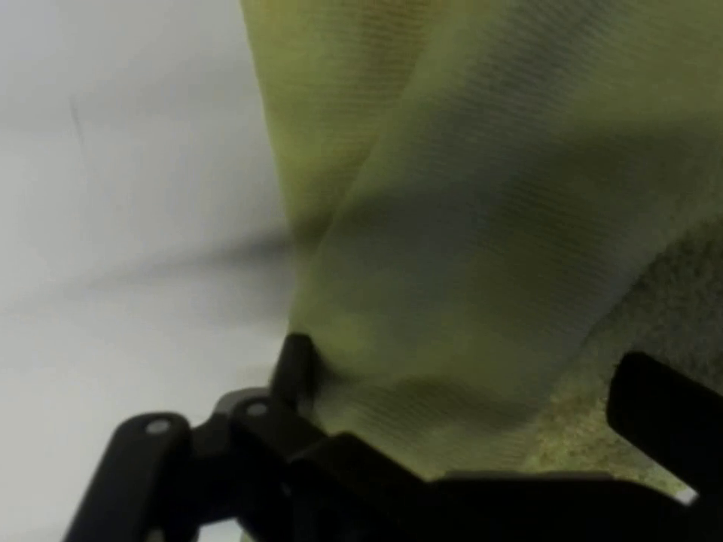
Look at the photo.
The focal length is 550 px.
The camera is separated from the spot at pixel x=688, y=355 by 15.0 centimetres.
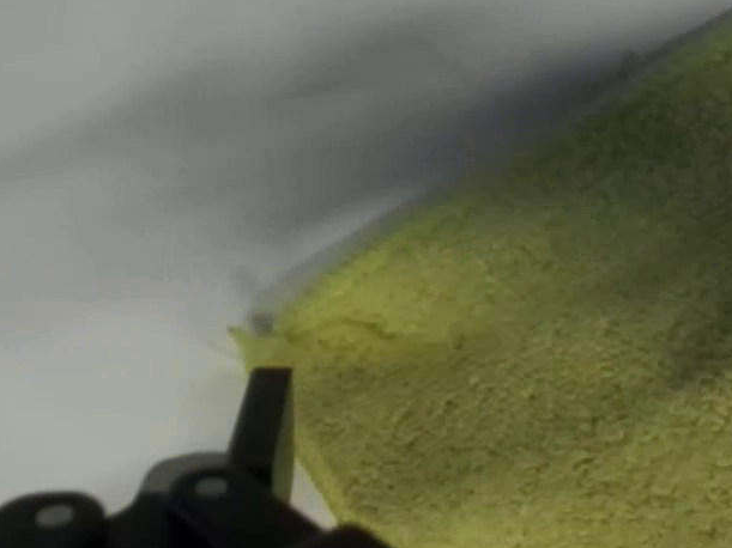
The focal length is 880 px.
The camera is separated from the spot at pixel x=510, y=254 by 18.2 centimetres.
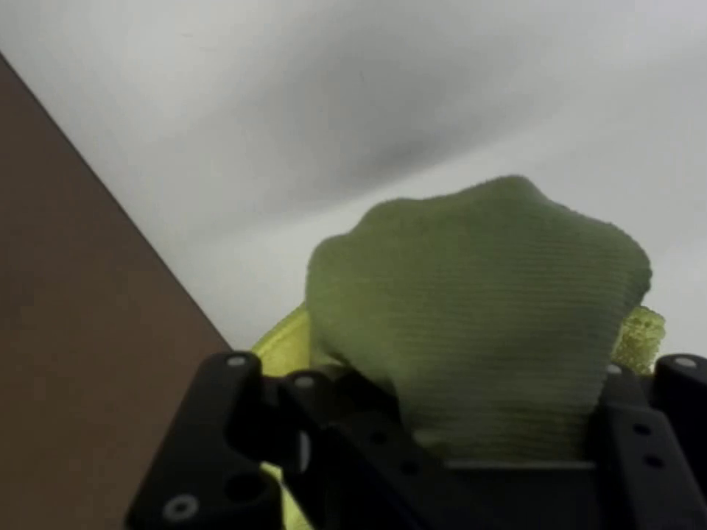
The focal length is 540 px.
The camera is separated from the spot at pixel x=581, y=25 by 32.1 centimetres.
